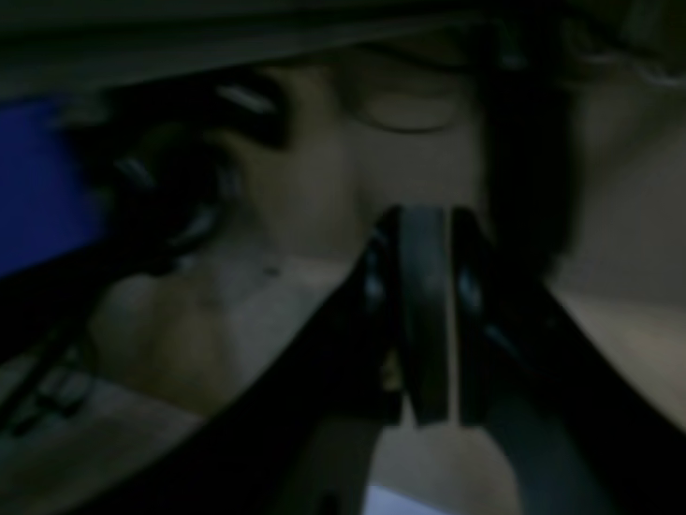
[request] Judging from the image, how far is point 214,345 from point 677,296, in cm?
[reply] 100.7 cm.
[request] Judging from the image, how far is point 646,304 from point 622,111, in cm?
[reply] 26.7 cm.
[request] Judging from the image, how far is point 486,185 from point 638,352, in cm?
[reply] 33.2 cm.
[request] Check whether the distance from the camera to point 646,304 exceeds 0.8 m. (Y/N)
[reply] N.
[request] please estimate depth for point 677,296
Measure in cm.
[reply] 61.9 cm.
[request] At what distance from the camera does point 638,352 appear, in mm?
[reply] 679 mm.
